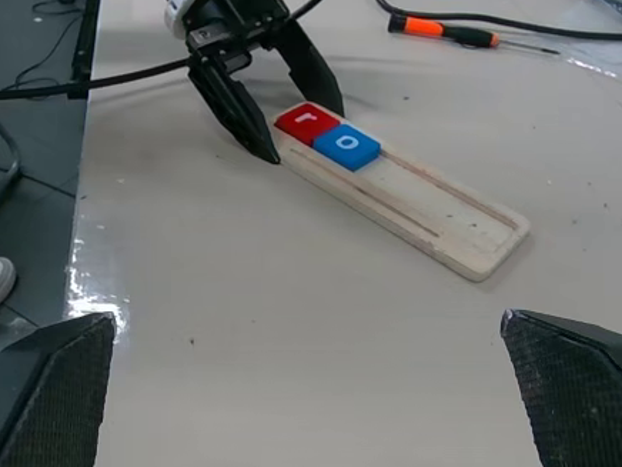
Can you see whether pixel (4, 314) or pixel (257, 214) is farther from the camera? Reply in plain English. Pixel (4, 314), by depth.
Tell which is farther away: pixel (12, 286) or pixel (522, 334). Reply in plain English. Pixel (12, 286) is further away.
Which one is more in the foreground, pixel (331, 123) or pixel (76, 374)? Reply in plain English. Closer: pixel (76, 374)
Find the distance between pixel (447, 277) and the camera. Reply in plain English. That's 292 mm.
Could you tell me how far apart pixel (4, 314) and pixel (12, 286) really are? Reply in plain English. Just about 71 mm.
